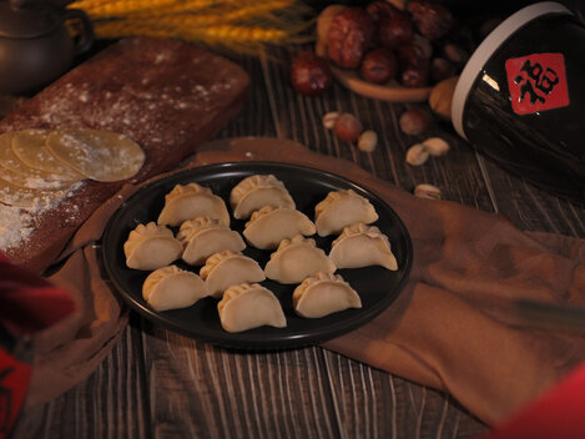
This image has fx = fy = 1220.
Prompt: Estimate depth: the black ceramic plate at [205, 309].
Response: 43.3 inches

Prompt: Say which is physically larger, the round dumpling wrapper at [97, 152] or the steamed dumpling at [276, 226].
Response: the round dumpling wrapper

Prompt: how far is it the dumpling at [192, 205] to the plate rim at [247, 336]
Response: 7.0 inches

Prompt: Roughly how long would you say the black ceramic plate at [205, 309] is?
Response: 11.3 inches

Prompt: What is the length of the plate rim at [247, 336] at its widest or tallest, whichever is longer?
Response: 10.4 inches

